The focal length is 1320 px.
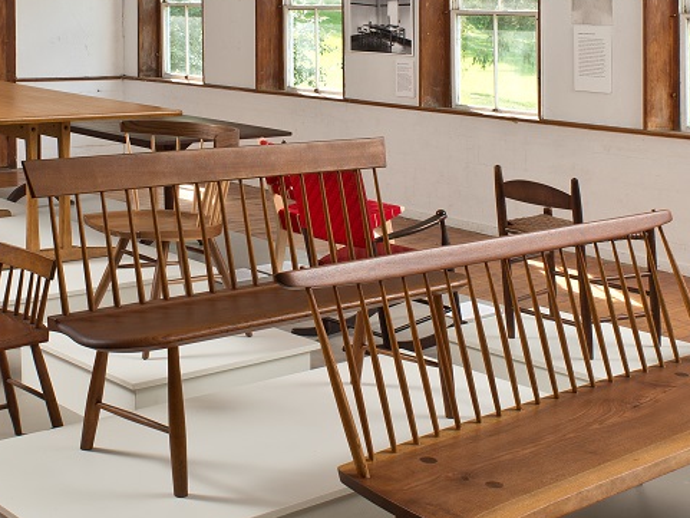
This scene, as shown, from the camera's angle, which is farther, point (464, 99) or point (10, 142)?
point (10, 142)

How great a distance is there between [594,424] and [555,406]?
0.53 feet

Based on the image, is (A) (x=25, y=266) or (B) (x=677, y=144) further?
(B) (x=677, y=144)

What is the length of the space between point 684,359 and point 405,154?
19.0ft

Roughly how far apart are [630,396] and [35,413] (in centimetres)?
224

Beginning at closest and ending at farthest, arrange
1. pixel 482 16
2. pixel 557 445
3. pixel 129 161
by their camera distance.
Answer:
pixel 557 445
pixel 129 161
pixel 482 16

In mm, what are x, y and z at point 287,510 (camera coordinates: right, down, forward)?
(-145, 630, 3290)

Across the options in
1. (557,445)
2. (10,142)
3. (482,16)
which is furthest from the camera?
(10,142)

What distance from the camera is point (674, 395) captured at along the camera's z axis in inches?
142

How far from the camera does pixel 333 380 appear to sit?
2.78m

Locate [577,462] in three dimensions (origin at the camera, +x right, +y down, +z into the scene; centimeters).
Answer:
(53, 47, 307)

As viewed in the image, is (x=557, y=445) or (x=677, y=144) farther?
(x=677, y=144)

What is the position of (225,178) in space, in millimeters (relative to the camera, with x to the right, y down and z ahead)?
(-377, -254, 4144)

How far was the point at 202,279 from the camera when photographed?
5473 millimetres

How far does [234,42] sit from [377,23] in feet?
6.32

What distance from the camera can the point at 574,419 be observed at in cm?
339

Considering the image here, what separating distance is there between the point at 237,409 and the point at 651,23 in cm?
472

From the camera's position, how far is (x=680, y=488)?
4052 mm

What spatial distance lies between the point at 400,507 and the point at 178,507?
73cm

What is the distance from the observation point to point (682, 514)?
3.85 metres

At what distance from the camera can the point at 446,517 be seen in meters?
2.72

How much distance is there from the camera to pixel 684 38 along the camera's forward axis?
792 cm

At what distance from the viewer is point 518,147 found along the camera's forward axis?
8.76m
